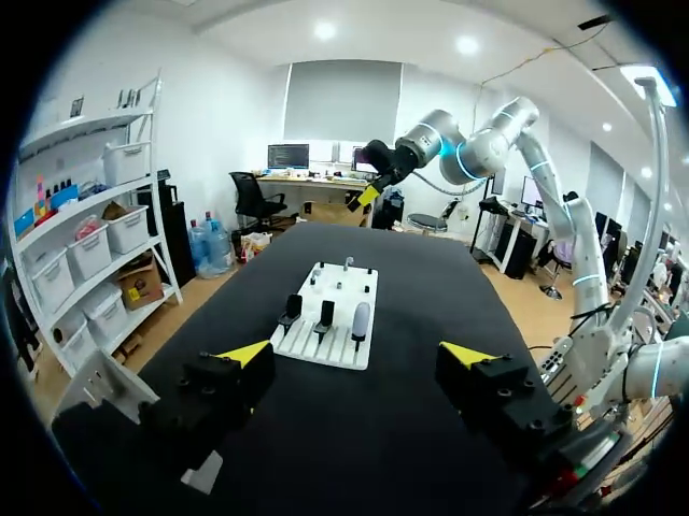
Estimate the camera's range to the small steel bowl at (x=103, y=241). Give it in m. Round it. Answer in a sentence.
The camera can't see the small steel bowl from here.
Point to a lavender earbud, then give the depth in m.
I can't find the lavender earbud in this picture.
